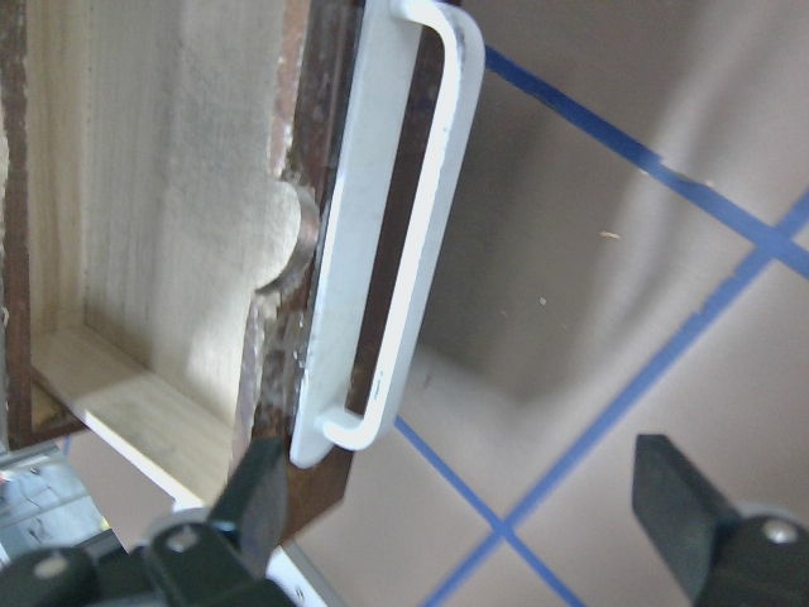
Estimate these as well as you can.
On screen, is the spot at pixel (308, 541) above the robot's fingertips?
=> No.
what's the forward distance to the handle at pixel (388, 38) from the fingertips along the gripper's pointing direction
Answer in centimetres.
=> 4.4 centimetres ahead.
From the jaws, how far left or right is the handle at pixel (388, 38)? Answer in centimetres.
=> Best guess: 2.0 centimetres left.
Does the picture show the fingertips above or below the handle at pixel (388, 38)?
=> The fingertips appear below the handle at pixel (388, 38) in the picture.
